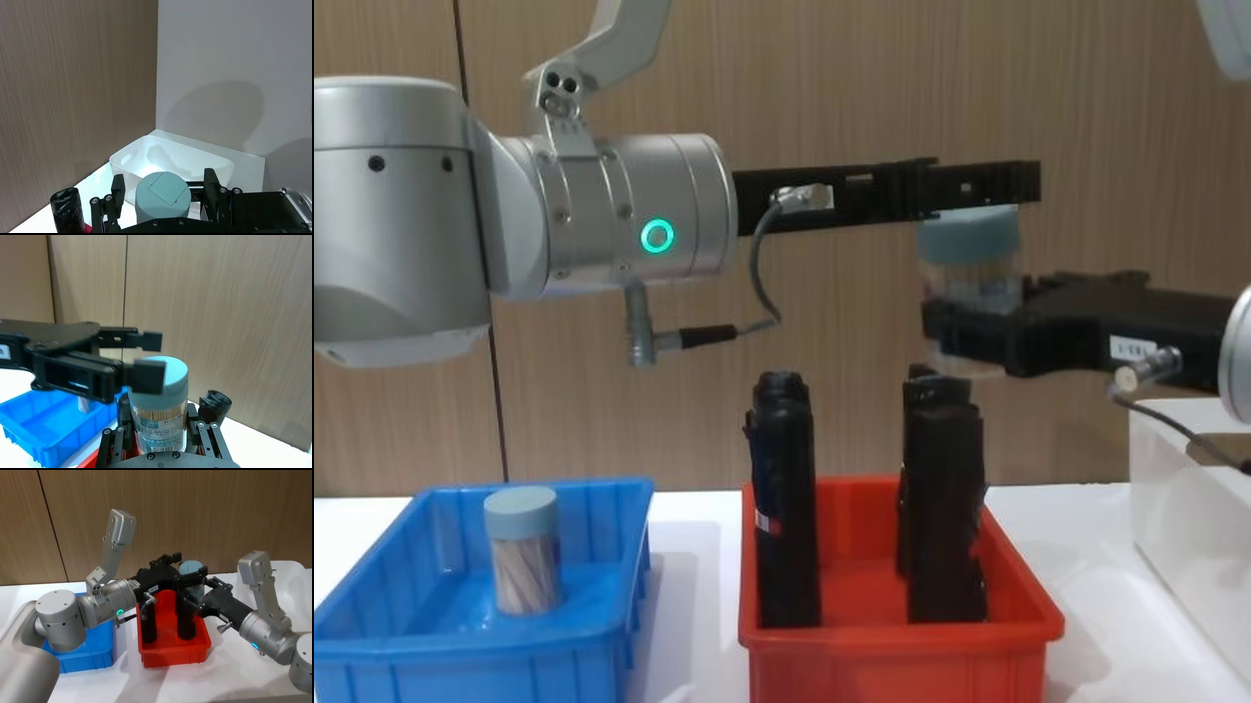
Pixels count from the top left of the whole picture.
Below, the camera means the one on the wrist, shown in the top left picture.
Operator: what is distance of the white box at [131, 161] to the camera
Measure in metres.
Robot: Roughly 0.62m
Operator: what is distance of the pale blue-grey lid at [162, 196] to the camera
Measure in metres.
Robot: Roughly 0.16m
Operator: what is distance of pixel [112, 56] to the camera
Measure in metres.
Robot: Roughly 0.62m
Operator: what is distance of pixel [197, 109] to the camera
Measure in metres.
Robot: Roughly 0.82m
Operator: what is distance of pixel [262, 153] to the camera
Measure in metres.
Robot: Roughly 0.74m
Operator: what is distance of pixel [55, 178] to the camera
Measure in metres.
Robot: Roughly 0.53m
